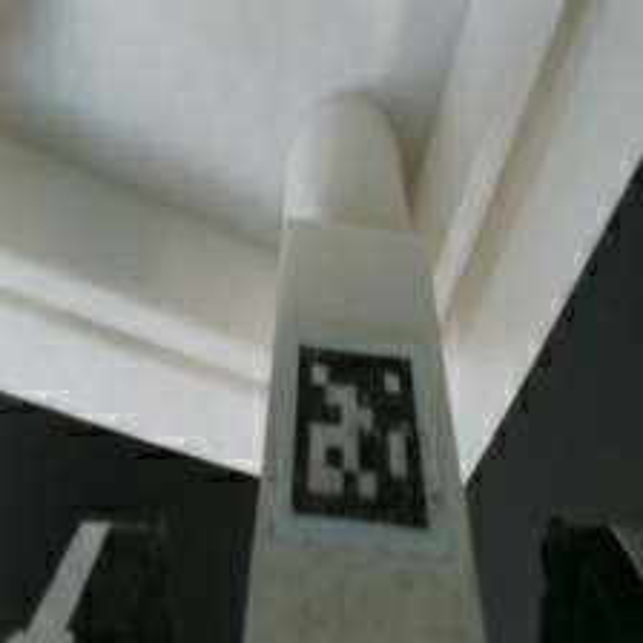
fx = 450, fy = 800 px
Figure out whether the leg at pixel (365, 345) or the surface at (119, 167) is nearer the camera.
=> the leg at pixel (365, 345)
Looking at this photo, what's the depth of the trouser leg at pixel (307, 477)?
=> No trouser leg in view, so I can't say.
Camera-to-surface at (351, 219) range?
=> 4.1 inches
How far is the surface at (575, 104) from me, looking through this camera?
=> 3.6 inches
